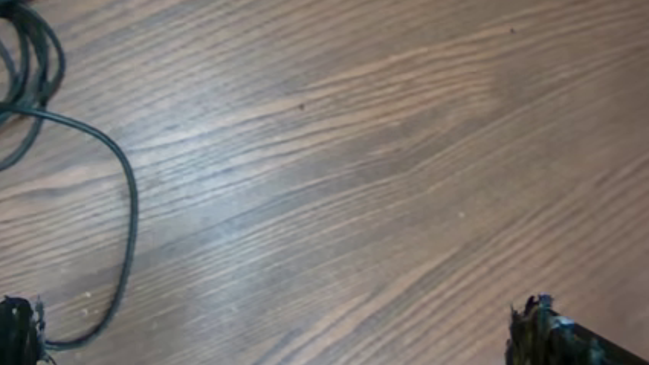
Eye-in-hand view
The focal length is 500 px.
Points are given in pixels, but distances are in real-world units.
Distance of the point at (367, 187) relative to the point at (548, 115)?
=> 7.5 in
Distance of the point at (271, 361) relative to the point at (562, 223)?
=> 10.7 in
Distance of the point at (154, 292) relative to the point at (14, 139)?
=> 5.5 in
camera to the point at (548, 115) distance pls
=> 18.0 in
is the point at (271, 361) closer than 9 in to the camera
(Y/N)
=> N
